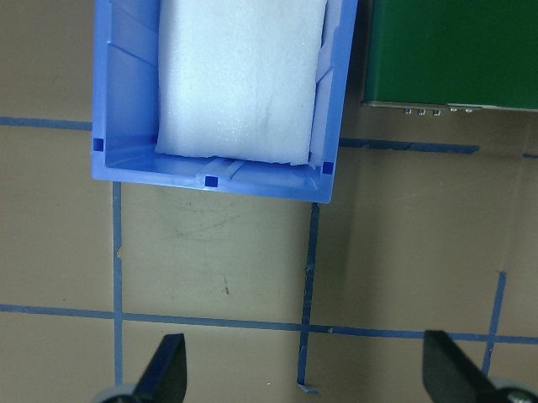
How much more forward travel do the fingers need to be level with the white foam?
=> approx. 264 mm
In the wrist view, how should the gripper be shifted to sit in line with the white foam?
=> 49 mm to the left; 178 mm up
